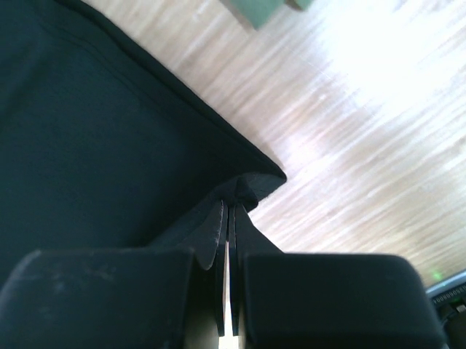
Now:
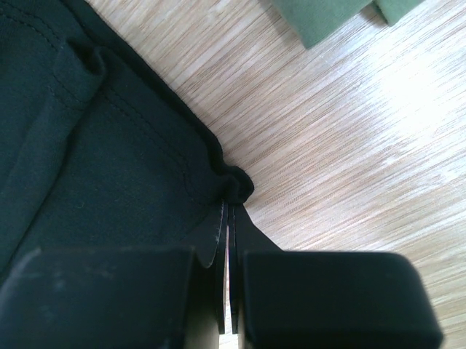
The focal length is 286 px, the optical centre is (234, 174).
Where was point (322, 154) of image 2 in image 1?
[279, 99]
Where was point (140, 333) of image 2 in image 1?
on the gripper
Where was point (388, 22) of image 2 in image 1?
[302, 8]
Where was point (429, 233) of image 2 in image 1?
[358, 142]
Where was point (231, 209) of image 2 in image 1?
on the gripper
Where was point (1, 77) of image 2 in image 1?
[53, 77]
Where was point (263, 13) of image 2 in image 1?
[229, 11]
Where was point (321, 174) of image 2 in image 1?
[281, 113]
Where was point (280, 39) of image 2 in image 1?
[241, 26]
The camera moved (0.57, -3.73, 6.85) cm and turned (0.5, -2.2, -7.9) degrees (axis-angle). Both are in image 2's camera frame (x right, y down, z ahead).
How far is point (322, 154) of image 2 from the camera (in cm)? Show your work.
Match in image 1: (279, 99)
Lens distortion: small
Without the rotation = (279, 99) rotated by (-0.5, 2.2, 7.9) degrees = (300, 109)
Parallax in y = 109 - 154 = -45 px
Pixels from centre = 109 - 174 = -65 px
Depth = (focal length * move down - pixels from centre * move ahead) / parallax = (286 * (-3.73) - (-65) * 6.85) / (-45) = (-1066.78 - (-445.25)) / (-45) = -621.53 / (-45) = 13.8 cm
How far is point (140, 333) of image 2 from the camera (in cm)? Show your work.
Match in image 1: it moves with the camera, so can't triangulate
Depth: about 2.9 cm
